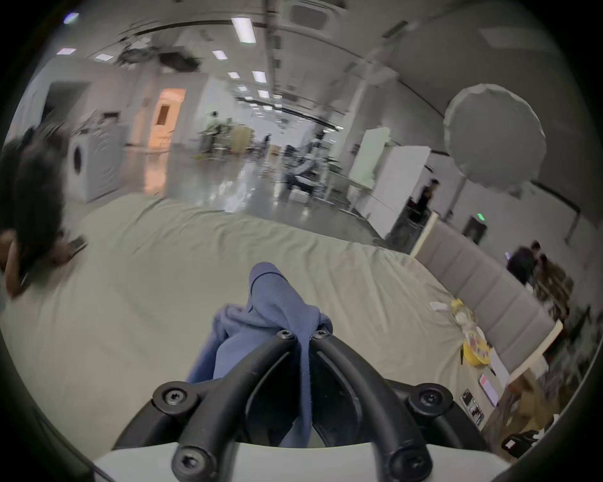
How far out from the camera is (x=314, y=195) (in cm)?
421.5

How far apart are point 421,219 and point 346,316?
4.03 meters

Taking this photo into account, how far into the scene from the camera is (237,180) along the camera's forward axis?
3.45m

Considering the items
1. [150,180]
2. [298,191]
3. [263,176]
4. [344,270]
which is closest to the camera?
[344,270]

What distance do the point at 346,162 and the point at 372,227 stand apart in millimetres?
3058

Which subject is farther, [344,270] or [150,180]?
[150,180]

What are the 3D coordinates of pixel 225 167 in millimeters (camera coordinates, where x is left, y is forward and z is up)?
(1939, 4197, 1882)

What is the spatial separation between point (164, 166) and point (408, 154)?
4.79 meters

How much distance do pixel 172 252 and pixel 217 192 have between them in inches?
94.81

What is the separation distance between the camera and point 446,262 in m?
0.94

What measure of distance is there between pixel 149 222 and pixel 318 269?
698 millimetres

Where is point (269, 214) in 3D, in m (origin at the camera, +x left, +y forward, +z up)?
(0.434, 2.458, 0.367)

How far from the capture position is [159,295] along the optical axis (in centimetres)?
34.0

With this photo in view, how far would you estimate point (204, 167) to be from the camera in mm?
3679

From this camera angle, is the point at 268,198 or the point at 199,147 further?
the point at 199,147

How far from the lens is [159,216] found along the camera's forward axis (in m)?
0.61

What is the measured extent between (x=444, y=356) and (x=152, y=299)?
0.91 meters

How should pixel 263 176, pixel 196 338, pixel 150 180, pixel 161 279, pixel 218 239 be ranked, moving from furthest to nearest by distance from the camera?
pixel 263 176 > pixel 150 180 > pixel 218 239 > pixel 161 279 > pixel 196 338

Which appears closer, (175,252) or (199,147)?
(175,252)

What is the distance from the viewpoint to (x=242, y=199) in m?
2.65

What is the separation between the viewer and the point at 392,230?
2779 mm

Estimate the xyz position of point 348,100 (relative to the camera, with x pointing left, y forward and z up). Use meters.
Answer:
(-1.759, 5.364, 5.257)

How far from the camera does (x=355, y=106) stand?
4.64 meters
